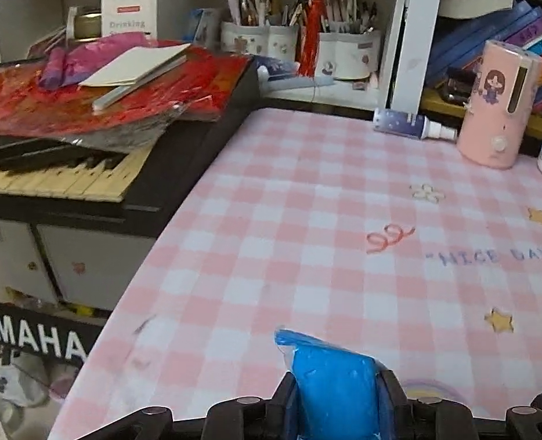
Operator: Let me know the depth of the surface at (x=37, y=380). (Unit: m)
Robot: 0.941 m
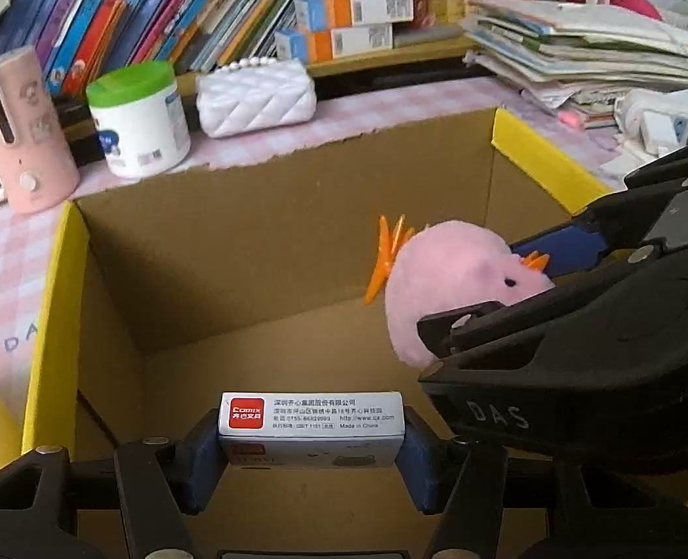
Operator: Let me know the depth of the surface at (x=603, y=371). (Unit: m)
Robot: 0.070 m
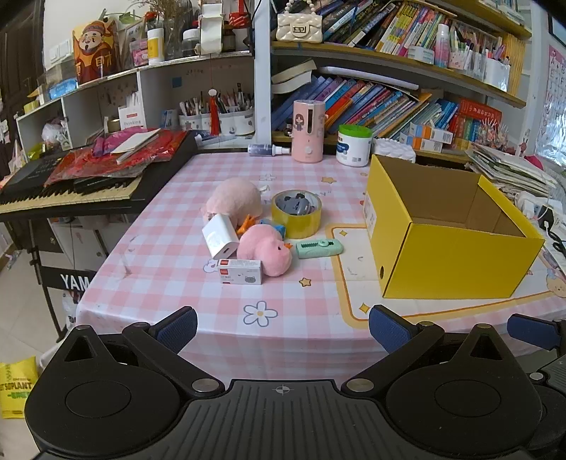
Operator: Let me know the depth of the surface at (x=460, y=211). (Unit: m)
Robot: 0.457 m
